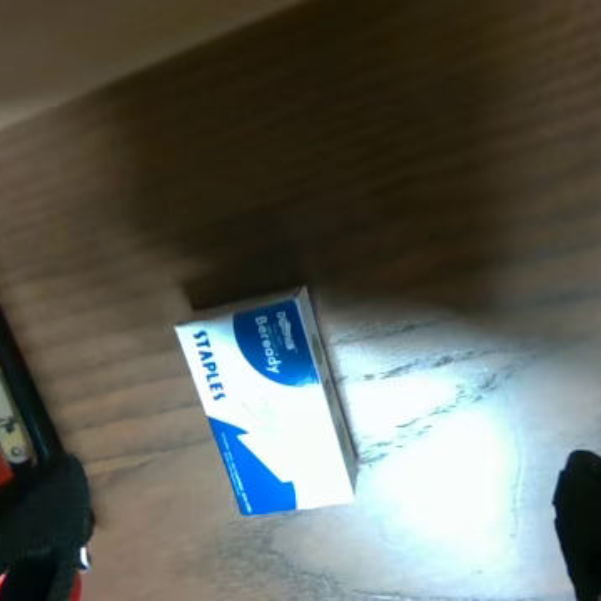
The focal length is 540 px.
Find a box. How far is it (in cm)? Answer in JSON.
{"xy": [249, 343], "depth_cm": 12.1}
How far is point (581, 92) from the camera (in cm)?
11.6
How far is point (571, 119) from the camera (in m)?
0.117
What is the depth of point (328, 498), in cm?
12.9
